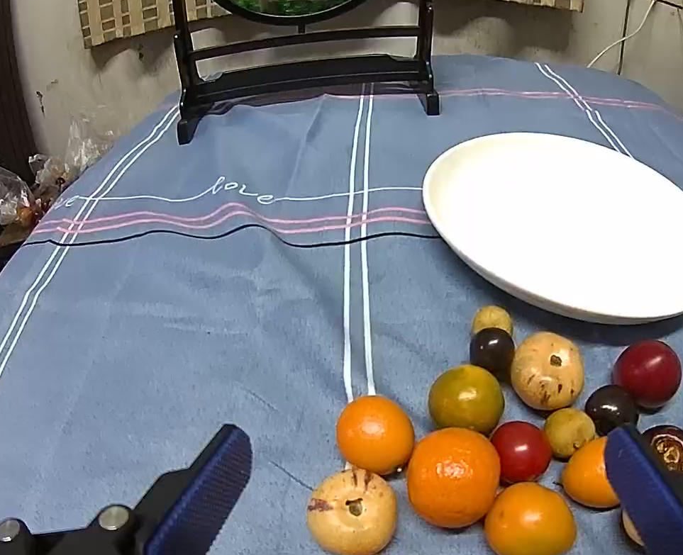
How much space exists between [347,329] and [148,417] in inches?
5.44

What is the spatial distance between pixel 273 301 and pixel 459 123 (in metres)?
0.36

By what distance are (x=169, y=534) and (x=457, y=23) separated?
1302mm

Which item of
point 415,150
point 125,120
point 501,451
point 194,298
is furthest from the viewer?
point 125,120

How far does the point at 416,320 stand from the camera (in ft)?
0.91

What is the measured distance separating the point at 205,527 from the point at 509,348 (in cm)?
18.2

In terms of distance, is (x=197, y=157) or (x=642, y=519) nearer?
(x=642, y=519)

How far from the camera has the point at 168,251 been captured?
34.9cm

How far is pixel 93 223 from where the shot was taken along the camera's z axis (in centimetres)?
40.3

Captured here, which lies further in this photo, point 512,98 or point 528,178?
point 512,98

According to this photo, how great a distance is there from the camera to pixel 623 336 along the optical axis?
0.24m

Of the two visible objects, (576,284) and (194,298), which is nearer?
(576,284)

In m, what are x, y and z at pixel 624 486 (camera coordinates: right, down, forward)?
(0.068, 0.052, 0.082)

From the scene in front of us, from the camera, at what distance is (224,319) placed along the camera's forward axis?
0.29m

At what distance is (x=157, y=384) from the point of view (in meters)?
0.26

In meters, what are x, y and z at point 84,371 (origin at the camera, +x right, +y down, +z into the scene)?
(-0.189, 0.063, 0.270)

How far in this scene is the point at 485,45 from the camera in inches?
42.86

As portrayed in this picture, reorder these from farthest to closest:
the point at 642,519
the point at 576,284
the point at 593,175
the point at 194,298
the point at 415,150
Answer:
the point at 415,150, the point at 593,175, the point at 194,298, the point at 576,284, the point at 642,519

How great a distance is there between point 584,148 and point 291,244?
30.6 cm

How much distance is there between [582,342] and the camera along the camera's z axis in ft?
0.80

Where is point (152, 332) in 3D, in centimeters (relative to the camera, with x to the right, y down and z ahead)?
(-13.7, 3.6, 29.1)

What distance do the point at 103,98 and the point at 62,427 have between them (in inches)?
53.78

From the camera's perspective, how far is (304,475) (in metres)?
0.20
